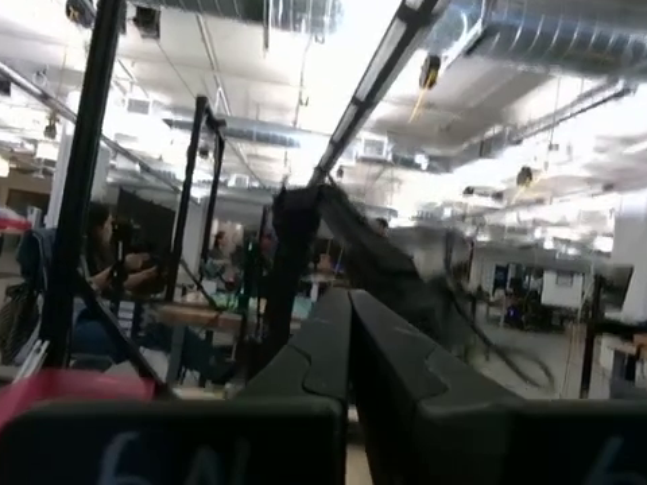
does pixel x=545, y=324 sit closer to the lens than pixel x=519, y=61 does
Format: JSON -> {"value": false}
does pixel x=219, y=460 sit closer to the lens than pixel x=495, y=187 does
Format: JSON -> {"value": true}
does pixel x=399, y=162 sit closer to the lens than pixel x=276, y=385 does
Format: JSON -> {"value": false}
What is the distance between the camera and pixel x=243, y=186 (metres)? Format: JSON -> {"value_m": 5.03}
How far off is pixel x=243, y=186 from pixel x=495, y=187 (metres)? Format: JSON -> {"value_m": 3.04}
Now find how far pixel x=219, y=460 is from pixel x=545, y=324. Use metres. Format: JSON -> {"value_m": 5.65}
